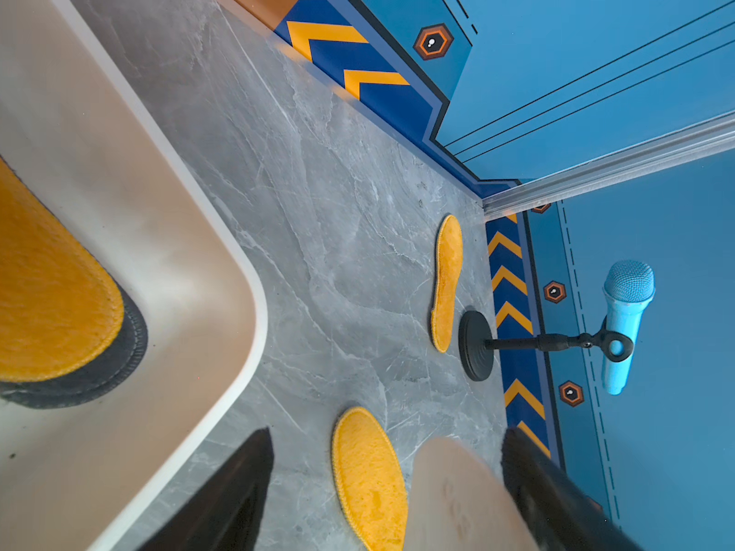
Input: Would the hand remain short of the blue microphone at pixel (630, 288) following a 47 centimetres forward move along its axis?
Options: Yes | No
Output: No
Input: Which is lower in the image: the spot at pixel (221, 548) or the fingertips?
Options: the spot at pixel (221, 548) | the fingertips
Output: the spot at pixel (221, 548)
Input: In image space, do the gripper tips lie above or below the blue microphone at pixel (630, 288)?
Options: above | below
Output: below
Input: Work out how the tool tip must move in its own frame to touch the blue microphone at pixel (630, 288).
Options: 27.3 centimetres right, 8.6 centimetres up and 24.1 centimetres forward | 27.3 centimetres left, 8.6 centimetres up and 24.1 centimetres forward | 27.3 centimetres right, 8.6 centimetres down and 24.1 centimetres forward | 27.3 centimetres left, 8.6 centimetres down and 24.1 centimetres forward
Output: 27.3 centimetres right, 8.6 centimetres down and 24.1 centimetres forward
